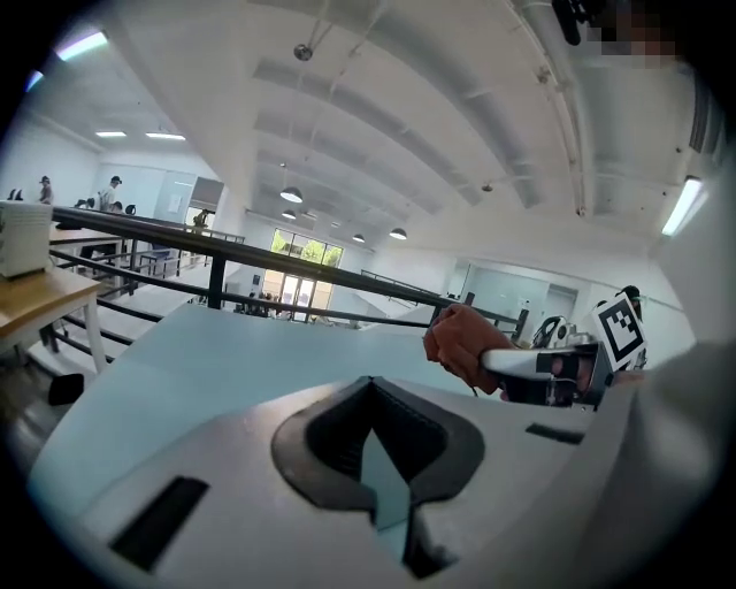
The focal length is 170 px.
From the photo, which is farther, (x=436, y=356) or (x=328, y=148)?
(x=328, y=148)

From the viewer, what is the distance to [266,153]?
3.344 metres

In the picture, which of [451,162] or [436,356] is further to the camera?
[451,162]

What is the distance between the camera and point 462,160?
2.684 m

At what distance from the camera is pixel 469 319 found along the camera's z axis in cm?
17.6

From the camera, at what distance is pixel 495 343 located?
16.6 cm

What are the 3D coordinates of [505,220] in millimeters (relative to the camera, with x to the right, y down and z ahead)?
(3228, -1703, 3358)

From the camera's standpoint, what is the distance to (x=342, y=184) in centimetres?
450.4

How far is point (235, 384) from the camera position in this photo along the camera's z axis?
11.31 inches

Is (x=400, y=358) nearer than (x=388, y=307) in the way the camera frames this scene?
Yes

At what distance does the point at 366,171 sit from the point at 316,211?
270.6 centimetres

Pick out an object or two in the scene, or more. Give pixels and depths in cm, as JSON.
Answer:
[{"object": "cloth", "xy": [466, 343], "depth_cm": 16.9}]

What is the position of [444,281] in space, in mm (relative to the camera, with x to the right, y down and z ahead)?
(2176, -300, 4845)

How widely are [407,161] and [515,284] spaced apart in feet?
14.709

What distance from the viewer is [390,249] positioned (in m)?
6.504

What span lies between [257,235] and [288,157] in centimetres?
310.5

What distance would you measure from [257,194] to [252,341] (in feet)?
21.530

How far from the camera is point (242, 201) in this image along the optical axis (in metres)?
4.353
